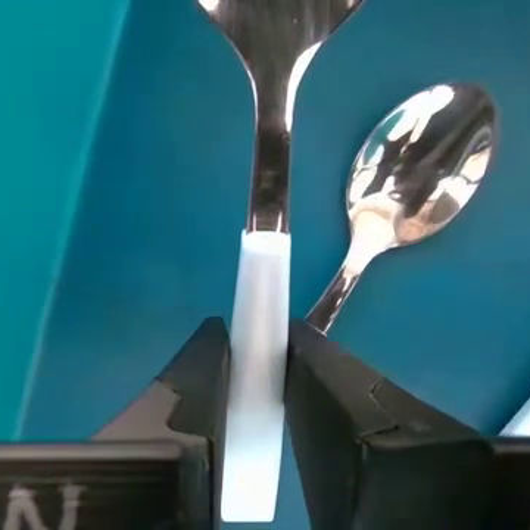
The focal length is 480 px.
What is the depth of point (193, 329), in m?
0.143
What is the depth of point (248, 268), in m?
0.091
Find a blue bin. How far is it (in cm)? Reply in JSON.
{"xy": [41, 265], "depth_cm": 13.8}
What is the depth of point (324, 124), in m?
0.127
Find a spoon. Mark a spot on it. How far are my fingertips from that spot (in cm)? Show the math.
Where the fingertips would meet: pixel (265, 341), depth ≈ 10.9 cm
Spoon: pixel (424, 155), depth ≈ 11.3 cm
Forward = object depth - fingertip depth = 11.3 - 10.9 = 0.4 cm
Right of the fingertips ≈ 3.8 cm
Down from the fingertips ≈ -4.3 cm
Straight-line distance = sqrt(forward^2 + right^2 + down^2) = sqrt(0.4^2 + 3.8^2 + (-4.3)^2) = 5.8 cm
